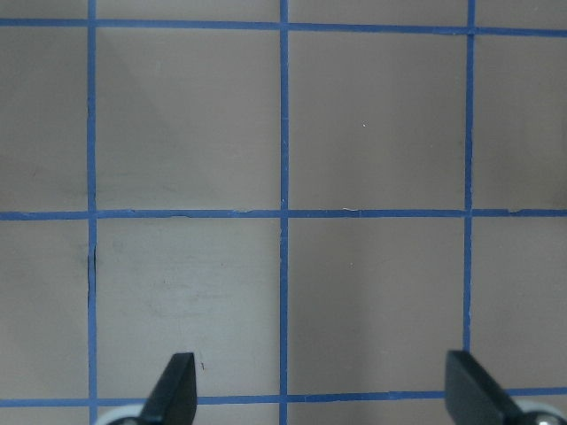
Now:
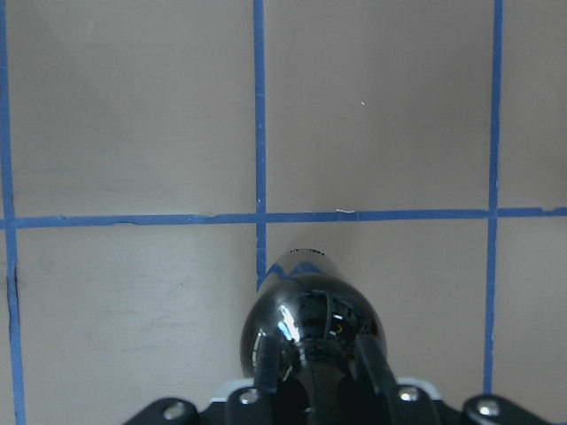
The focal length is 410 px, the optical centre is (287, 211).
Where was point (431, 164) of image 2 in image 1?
[418, 173]
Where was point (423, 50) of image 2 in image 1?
[411, 85]
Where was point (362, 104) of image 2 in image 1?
[364, 126]
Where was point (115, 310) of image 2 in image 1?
[170, 284]
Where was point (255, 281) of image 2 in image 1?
[279, 263]
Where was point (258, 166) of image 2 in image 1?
[282, 173]
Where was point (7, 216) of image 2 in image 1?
[90, 208]
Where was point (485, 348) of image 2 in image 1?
[463, 322]
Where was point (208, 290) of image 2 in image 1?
[242, 270]
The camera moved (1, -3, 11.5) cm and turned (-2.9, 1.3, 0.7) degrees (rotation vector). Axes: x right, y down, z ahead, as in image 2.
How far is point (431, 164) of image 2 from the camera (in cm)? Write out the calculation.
Same point in image 1: (418, 173)
Lens distortion: small
Corrected for the turn = (418, 173) rotated by (2.9, -1.3, -0.7) degrees = (408, 151)
Shift in x = 408 − 431 = -23 px
Pixels from centre = 408 − 287 = 121 px
Depth = (focal length × move right − pixels from centre × move ahead) / shift = (410 × 1 − 121 × 11.5) / (-23) = (410 − 1391.5) / (-23) = -981.5 / (-23) = 42.7 cm
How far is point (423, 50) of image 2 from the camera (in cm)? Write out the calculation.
Same point in image 1: (411, 85)
Lens distortion: small
Corrected for the turn = (411, 85) rotated by (2.9, -1.3, -0.7) degrees = (401, 61)
Shift in x = 401 − 423 = -22 px
Pixels from centre = 401 − 287 = 114 px
Depth = (focal length × move right − pixels from centre × move ahead) / shift = (410 × 1 − 114 × 11.5) / (-22) = (410 − 1311) / (-22) = -901 / (-22) = 41.0 cm
